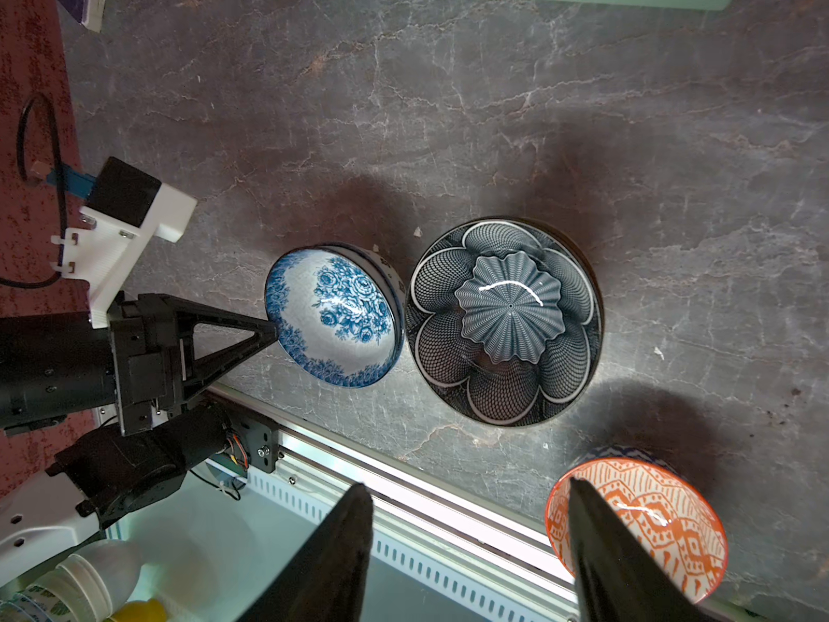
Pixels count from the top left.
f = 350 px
(1) What forward distance along the gripper's pointing direction separates the fingertips from the dark scalloped flower bowl near x=506, y=321?
[1] 7.7 cm
[2] 14.9 cm
Solution: [2]
(2) Is the arm lined up on the dark scalloped flower bowl near x=506, y=321, give or take 2 cm?
[1] No
[2] Yes
Solution: [1]
